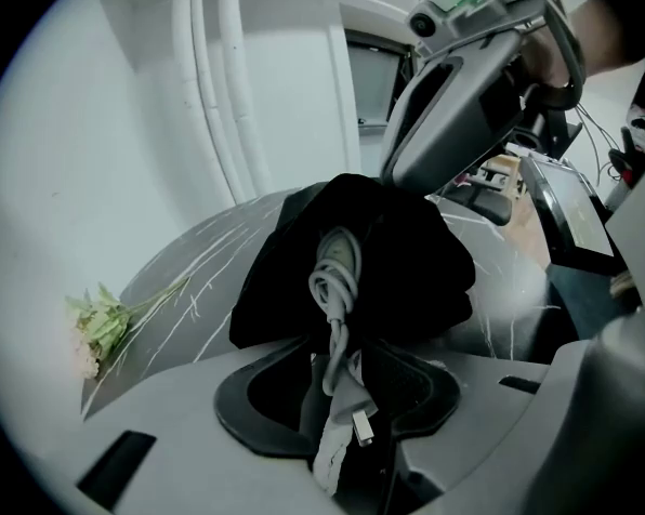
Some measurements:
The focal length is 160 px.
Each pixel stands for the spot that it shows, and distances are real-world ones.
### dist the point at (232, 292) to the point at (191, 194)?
About 32.0 inches.

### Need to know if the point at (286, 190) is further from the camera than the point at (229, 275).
Yes.

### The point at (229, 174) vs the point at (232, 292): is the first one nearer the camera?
No.

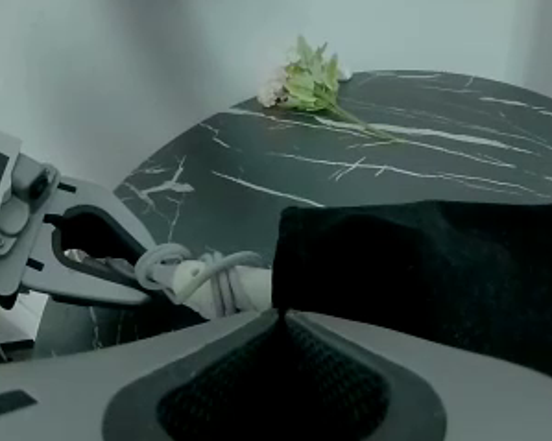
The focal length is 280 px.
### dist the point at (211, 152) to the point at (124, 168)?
About 10.0 inches.

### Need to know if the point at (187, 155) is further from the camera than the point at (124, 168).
No.

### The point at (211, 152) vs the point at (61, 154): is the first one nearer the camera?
Yes.

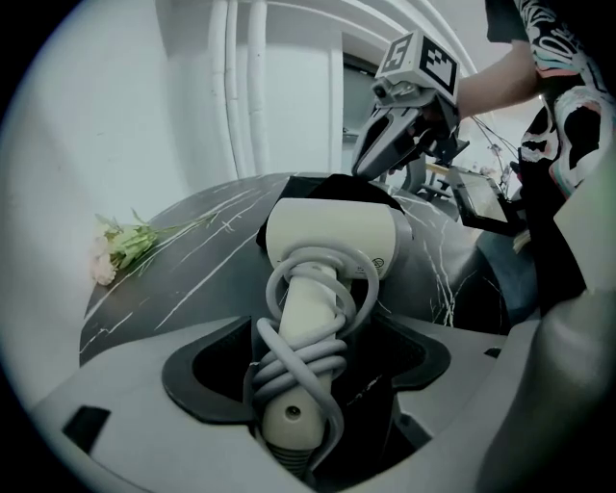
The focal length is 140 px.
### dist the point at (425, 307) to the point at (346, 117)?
About 78.4 inches.

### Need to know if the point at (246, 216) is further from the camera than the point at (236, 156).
No.

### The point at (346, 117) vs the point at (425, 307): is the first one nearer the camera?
No.

